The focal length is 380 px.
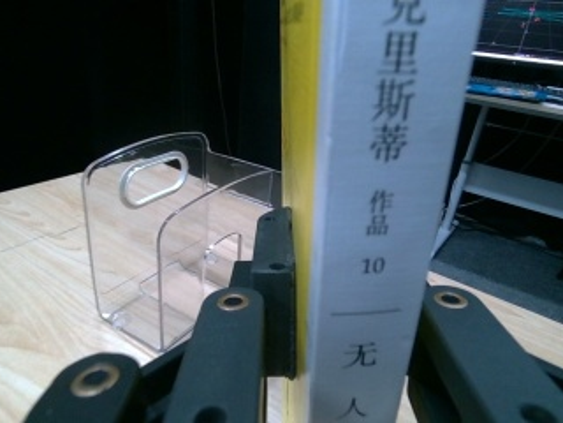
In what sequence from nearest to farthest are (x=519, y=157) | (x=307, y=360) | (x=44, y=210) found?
1. (x=307, y=360)
2. (x=44, y=210)
3. (x=519, y=157)

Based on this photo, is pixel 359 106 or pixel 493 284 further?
pixel 493 284

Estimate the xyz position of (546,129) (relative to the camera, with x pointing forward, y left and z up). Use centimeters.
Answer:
(160.5, -113.3, 35.0)

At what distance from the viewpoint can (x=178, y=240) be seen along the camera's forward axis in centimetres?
28.2

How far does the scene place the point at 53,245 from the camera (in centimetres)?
43.5

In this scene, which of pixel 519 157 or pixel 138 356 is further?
pixel 519 157

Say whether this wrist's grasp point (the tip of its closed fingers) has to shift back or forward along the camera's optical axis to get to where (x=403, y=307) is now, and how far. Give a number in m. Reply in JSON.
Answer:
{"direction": "back", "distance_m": 0.053}

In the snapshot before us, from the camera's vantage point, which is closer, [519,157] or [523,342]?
[523,342]

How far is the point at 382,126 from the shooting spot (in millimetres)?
46

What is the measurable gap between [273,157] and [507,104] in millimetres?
922

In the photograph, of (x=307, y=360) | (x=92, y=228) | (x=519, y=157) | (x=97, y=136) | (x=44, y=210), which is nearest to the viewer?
(x=307, y=360)

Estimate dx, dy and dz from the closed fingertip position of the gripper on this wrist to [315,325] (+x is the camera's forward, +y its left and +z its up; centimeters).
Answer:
(-5.2, 0.5, -1.1)

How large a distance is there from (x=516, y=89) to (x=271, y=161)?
0.979 m

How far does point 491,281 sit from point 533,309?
0.182m

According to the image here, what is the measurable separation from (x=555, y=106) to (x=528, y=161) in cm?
57.6

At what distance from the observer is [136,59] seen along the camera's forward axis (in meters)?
1.382

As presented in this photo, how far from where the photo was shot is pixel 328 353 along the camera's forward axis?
0.205ft

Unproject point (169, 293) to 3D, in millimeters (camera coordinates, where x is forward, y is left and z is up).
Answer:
(289, 84, -62)

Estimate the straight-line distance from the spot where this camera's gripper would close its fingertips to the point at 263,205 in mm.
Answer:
261

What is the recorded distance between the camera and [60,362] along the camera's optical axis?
300mm

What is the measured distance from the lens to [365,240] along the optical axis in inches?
2.10

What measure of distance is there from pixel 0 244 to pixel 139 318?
0.700 ft

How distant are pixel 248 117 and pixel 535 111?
108.7cm

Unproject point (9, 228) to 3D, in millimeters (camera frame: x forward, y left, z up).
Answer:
(461, 326, -20)

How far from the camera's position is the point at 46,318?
0.339 meters

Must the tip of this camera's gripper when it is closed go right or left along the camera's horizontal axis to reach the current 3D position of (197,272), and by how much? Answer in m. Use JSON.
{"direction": "left", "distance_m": 0.079}

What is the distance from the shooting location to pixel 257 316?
0.068 meters
